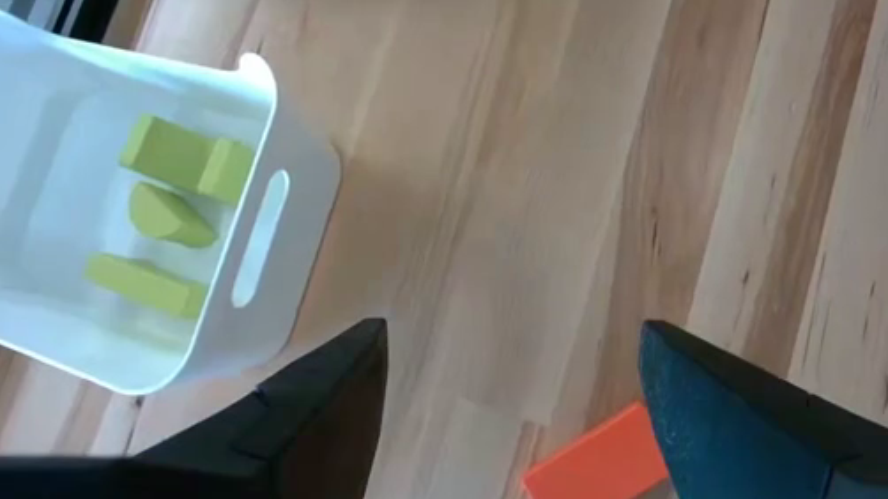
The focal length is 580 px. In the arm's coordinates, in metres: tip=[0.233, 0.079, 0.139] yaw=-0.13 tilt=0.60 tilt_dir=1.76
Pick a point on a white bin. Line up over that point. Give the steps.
White bin: pixel (25, 211)
Where the gripper would land: (569, 362)
Error right in the image ≈ -0.302 m
Error up in the image ≈ 0.087 m
Image right, in the arm's axes = (cos(yaw), sin(yaw)) = (cos(-0.13), sin(-0.13)) = (0.992, -0.130)
Image up, in the arm's axes = (-sin(yaw), cos(yaw)) = (0.130, 0.992)
Move = error right × image right + error up × image up = -0.302 × (0.992, -0.130) + 0.087 × (0.130, 0.992) = (-0.288, 0.126) m
Goal = tip + move = (0.233, 0.079) + (-0.288, 0.126) = (-0.055, 0.205) m
Distance to move = √((-0.288)² + 0.126²) = 0.314 m
Lined up already (within 0.02 m)? 0.314 ≥ 0.02, so no
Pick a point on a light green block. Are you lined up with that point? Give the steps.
Light green block: pixel (232, 156)
Where the gripper would land: (569, 362)
Error right in the image ≈ -0.149 m
Error up in the image ≈ 0.096 m
Image right, in the arm's axes = (cos(yaw), sin(yaw)) = (cos(-0.13), sin(-0.13)) = (0.992, -0.130)
Image up, in the arm's axes = (-sin(yaw), cos(yaw)) = (0.130, 0.992)
Move = error right × image right + error up × image up = -0.149 × (0.992, -0.130) + 0.096 × (0.130, 0.992) = (-0.135, 0.115) m
Goal = tip + move = (0.233, 0.079) + (-0.135, 0.115) = (0.098, 0.194) m
Distance to move = √((-0.135)² + 0.115²) = 0.177 m
Lined up (within 0.02 m)? 0.177 ≥ 0.02, so no
